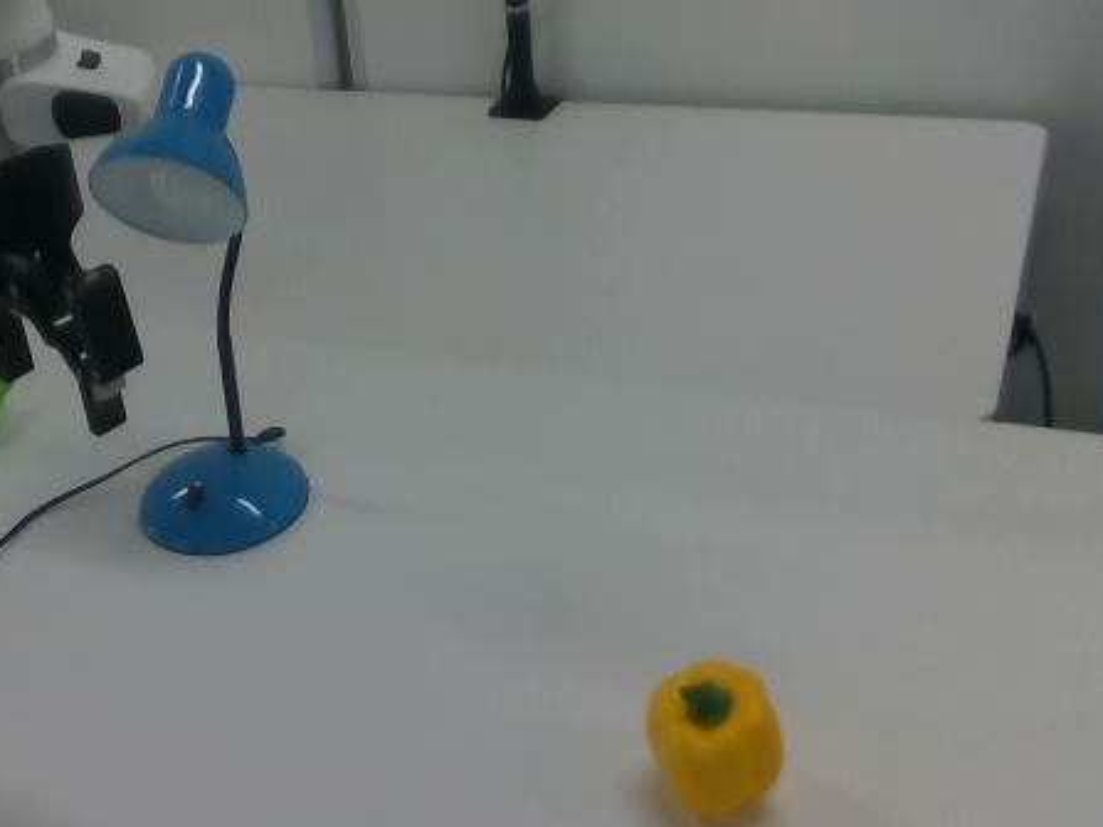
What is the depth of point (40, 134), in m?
0.733
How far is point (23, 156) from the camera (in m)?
0.769
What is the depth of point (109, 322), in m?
0.776
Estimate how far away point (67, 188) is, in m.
0.776
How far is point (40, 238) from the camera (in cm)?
77.0
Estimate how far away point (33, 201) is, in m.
0.759
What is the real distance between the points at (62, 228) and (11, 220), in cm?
3.0
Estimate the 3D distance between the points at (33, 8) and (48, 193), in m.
0.093
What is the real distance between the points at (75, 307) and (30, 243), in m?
0.040
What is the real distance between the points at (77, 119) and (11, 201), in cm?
5.7
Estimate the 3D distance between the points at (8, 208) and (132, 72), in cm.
9.3
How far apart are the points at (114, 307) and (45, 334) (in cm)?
4.7
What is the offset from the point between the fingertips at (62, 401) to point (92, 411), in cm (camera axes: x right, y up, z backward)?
2.5, -0.6, 4.7
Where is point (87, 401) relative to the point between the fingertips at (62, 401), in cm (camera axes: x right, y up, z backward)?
2.3, 0.0, 5.1
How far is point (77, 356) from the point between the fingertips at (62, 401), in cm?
7.4
